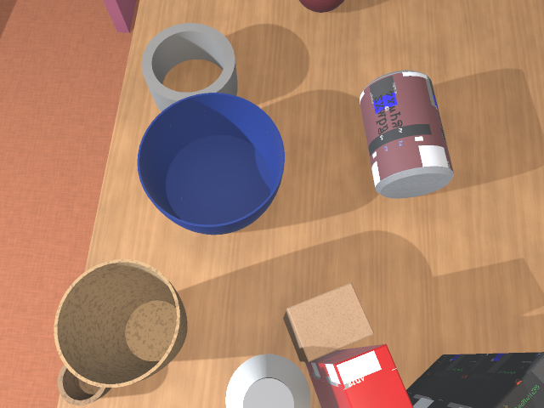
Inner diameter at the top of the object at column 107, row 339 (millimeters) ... 83 mm
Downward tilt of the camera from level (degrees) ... 71 degrees
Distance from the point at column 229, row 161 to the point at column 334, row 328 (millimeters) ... 221 mm
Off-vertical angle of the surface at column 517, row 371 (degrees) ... 0 degrees
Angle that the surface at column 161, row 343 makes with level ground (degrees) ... 0 degrees
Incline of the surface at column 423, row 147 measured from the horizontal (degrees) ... 3 degrees
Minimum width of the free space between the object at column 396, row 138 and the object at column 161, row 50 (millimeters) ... 134 mm
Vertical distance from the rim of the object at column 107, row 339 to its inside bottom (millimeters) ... 112 mm
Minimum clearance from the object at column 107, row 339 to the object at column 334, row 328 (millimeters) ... 78 mm
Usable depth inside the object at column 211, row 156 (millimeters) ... 63 mm
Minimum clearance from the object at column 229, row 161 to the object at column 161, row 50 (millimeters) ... 5 mm
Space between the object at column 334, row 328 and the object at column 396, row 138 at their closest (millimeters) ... 108 mm
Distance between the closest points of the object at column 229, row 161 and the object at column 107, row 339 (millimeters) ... 52 mm
